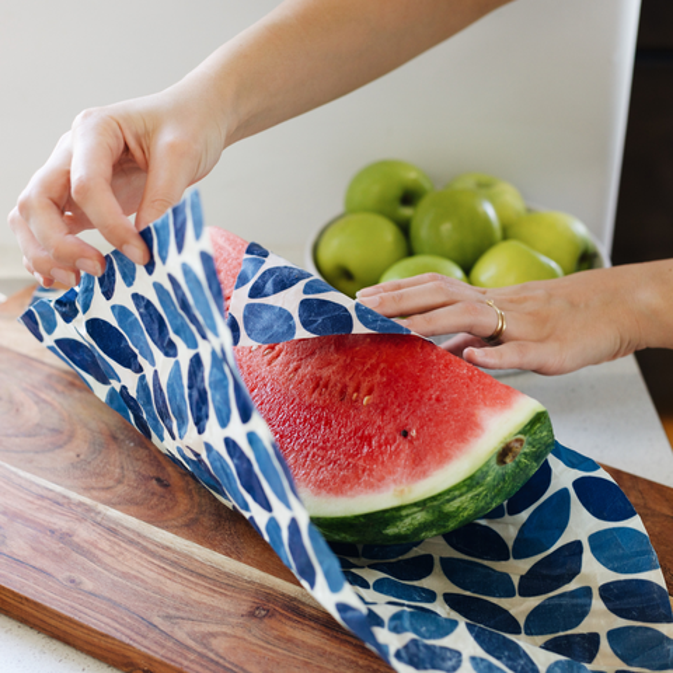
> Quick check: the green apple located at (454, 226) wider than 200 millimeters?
No.
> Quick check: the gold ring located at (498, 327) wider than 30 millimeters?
No.
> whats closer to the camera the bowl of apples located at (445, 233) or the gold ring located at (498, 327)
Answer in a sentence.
That's the gold ring.
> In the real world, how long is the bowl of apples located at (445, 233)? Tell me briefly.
About 234 millimeters, I think.
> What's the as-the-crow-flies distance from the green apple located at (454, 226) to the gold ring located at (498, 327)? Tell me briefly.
168 millimeters
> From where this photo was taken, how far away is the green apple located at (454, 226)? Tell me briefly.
Roughly 775 millimeters.
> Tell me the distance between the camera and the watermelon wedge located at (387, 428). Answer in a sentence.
The depth is 564 millimeters.
